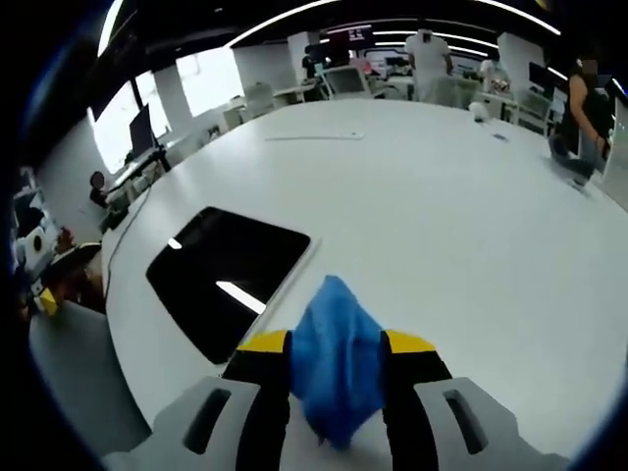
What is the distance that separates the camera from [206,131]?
12.509 feet

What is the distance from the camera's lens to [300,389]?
99 millimetres

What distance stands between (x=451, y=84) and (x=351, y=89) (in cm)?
99.3

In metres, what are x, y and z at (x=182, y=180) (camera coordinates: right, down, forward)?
(-0.429, -0.178, 0.483)

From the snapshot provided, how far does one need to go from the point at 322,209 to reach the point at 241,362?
0.673ft

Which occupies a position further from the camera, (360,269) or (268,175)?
(268,175)

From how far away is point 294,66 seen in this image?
4.396 metres

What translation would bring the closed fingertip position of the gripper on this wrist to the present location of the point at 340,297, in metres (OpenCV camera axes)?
(-0.002, -0.015, 0.013)

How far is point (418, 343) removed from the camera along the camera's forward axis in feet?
0.280

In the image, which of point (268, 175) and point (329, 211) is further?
point (268, 175)

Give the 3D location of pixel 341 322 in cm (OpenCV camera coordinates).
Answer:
(0.9, 5.3, 12.7)

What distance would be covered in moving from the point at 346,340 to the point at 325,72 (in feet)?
7.288

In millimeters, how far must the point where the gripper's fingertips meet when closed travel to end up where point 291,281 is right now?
71

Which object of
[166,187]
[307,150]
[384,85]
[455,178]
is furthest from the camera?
[384,85]

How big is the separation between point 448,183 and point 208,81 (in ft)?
18.510

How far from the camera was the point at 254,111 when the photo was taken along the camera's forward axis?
9.276 ft

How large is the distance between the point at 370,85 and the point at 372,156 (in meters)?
1.928

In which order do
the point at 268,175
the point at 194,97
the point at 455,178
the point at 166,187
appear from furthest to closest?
the point at 194,97, the point at 166,187, the point at 268,175, the point at 455,178

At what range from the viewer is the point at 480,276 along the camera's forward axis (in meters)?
0.151

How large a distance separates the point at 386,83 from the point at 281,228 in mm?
2603

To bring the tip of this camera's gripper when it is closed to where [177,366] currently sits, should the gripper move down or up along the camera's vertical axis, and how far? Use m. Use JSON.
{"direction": "down", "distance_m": 0.065}

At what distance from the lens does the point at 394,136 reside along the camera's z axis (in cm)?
40.2

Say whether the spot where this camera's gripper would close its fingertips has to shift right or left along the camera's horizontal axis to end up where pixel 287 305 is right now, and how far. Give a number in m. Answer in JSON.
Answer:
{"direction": "left", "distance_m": 0.046}

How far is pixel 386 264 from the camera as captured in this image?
7.12 inches

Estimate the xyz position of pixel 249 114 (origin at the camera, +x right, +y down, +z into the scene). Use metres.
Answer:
(-1.289, -2.087, 2.799)

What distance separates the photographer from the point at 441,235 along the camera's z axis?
0.193m

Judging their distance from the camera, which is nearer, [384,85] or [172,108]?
[384,85]
